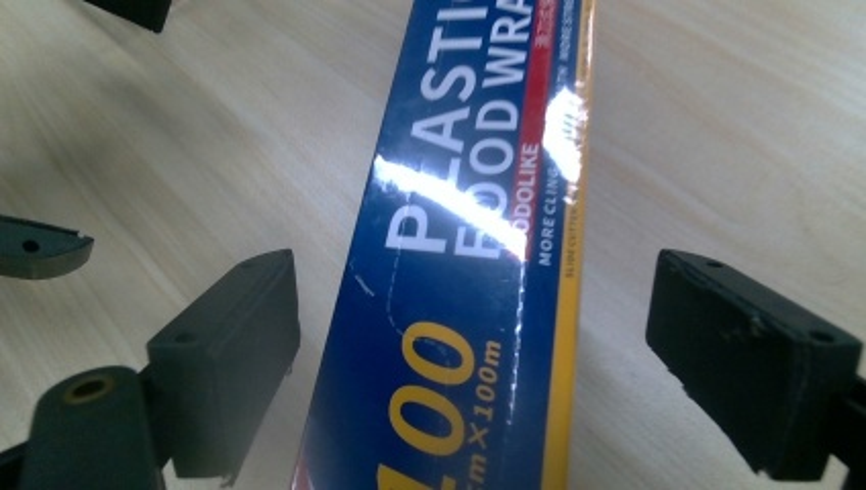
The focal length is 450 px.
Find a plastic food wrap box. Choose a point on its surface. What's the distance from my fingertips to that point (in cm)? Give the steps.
Where the fingertips would meet: at (467, 270), depth ≈ 11.2 cm
Plastic food wrap box: at (440, 409), depth ≈ 8.2 cm
Ahead = object depth - fingertip depth = 8.2 - 11.2 = -3.0 cm
Right of the fingertips ≈ -0.7 cm
Down from the fingertips ≈ 2.4 cm
Total distance = √(ahead² + right² + down²) = √((-3.0)² + (-0.7)² + 2.4²) = 3.9 cm
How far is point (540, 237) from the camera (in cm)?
9.1
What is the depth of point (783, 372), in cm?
6.3
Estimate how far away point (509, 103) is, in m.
0.103
